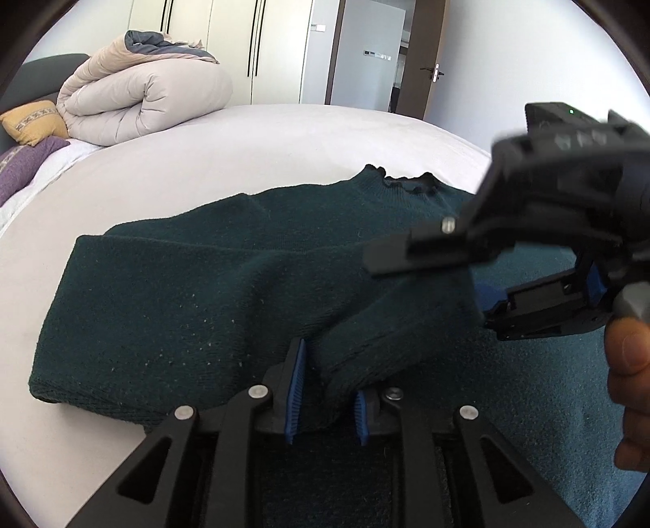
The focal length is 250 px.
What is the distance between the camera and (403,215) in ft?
0.709

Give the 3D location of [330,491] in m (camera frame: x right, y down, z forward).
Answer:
(0.002, 0.082, 0.072)

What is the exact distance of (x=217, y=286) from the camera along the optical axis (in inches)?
5.16

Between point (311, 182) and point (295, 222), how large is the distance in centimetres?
9.9

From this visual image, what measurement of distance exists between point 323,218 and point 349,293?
0.083 metres

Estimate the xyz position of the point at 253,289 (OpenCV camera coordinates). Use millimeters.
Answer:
(-38, 4, 130)

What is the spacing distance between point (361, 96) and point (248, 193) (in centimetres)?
346.8

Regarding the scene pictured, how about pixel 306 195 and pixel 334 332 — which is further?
pixel 306 195

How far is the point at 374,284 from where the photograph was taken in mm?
141

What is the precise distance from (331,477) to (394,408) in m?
0.041

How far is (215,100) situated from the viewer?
0.780m

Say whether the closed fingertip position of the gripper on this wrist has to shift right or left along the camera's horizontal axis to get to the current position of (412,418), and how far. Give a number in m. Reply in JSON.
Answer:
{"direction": "right", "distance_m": 0.028}

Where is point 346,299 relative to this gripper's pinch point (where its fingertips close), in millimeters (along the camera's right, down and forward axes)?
(12, -25, 5)

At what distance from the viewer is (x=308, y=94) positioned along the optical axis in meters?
2.007

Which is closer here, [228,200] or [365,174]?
[228,200]

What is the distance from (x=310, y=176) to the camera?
27.6 cm

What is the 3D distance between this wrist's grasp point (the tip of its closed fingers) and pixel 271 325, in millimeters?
30

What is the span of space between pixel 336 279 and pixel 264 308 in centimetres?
4.4

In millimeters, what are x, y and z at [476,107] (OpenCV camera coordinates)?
(1085, -1237, 1207)

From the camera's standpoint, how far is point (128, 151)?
0.427 m

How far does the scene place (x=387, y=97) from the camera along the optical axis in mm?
2809

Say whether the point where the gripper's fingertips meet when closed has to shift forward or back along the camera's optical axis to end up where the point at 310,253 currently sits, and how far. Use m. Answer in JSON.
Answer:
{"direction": "forward", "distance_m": 0.026}

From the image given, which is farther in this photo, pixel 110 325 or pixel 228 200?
pixel 228 200

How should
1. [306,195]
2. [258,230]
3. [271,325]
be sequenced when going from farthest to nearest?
[306,195] > [258,230] > [271,325]

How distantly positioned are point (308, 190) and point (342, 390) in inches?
7.41

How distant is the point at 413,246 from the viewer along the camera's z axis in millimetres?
81

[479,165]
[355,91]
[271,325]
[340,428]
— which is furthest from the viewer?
[355,91]
